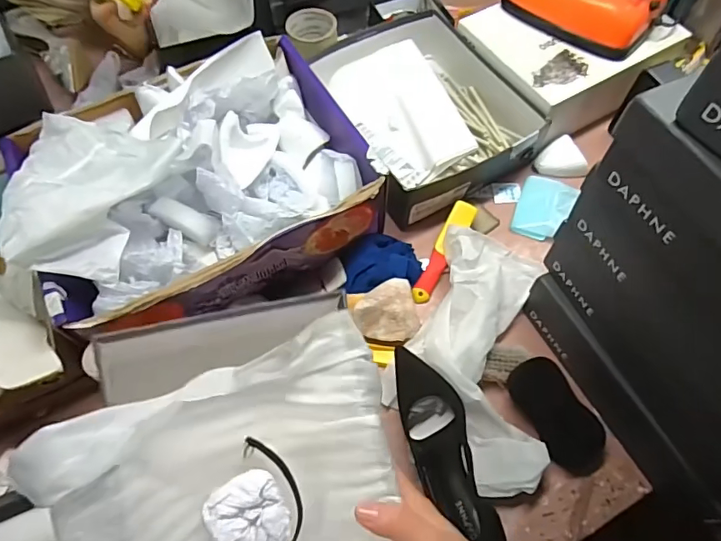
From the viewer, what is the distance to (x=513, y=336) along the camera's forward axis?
66.8 cm

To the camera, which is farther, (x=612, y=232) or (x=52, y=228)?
(x=52, y=228)

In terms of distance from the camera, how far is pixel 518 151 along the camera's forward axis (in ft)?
2.349

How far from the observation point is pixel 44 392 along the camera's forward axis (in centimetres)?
60.2

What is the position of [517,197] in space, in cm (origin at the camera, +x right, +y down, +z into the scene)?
(24.1, -11.1, 76.3)

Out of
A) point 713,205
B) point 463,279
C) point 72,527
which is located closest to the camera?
point 72,527

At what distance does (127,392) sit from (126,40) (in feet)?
2.450

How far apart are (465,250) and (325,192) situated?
0.207 m

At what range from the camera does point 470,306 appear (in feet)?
2.034

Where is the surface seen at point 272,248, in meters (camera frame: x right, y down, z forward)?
(-0.105, -0.026, 0.602)

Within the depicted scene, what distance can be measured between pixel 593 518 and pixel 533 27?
69.5 centimetres

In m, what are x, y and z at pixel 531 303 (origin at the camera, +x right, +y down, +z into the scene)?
(0.226, 0.043, 0.659)

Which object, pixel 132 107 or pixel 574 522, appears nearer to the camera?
pixel 574 522

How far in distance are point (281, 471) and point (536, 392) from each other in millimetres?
358

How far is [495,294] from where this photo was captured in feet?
2.009

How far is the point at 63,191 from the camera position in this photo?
0.536 metres

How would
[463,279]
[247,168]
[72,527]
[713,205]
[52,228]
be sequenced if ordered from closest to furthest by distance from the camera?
[72,527]
[713,205]
[52,228]
[463,279]
[247,168]

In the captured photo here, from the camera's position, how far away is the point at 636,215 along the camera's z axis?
40.8 centimetres

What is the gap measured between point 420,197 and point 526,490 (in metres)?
0.387

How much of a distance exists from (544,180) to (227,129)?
47.0 cm

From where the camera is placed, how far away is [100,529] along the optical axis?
279 mm

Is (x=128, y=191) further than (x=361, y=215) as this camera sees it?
No

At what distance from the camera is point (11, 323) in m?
0.581
